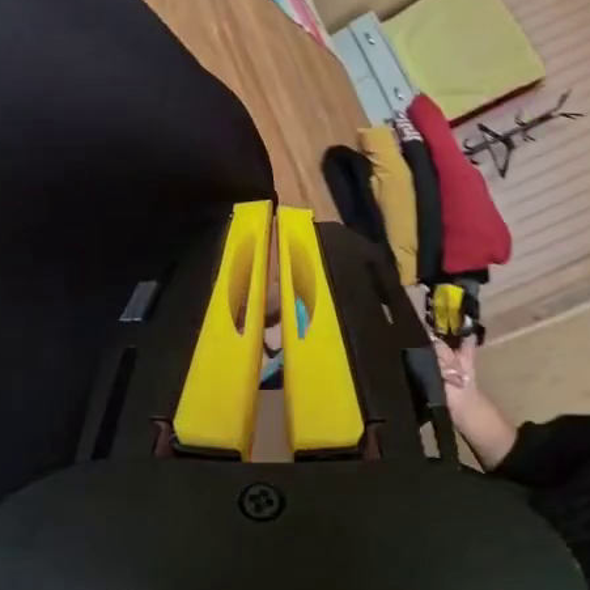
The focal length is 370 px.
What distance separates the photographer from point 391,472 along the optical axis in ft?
0.187

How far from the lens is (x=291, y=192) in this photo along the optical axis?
0.636 metres

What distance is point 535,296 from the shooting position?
2.553 metres

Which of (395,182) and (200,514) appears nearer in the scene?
(200,514)

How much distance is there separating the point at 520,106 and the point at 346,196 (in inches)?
97.80

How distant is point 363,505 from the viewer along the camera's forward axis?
0.053m

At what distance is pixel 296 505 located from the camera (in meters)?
0.053

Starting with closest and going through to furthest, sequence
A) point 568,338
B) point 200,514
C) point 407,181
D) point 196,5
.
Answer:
point 200,514, point 196,5, point 407,181, point 568,338

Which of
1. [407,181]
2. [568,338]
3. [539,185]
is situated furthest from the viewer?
[539,185]

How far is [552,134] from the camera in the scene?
2242mm

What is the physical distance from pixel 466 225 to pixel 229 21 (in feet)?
2.264

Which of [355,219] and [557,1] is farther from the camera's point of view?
[557,1]

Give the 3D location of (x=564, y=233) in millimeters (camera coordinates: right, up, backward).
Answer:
(2087, 369, -2406)

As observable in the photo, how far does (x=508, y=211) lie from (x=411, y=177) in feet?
7.543

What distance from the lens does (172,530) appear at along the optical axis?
0.049 meters

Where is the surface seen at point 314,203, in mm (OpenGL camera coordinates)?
(39, 178, -709)

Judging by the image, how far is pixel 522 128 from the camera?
2.226 meters

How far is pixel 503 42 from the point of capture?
76.32 inches

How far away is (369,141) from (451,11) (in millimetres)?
2329

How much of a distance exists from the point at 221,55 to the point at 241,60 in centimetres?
7.3

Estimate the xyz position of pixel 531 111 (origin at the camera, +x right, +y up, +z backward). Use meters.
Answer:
(1.852, 1.298, -2.259)

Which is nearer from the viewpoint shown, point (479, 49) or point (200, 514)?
point (200, 514)

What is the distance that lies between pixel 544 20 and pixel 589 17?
42.4 centimetres
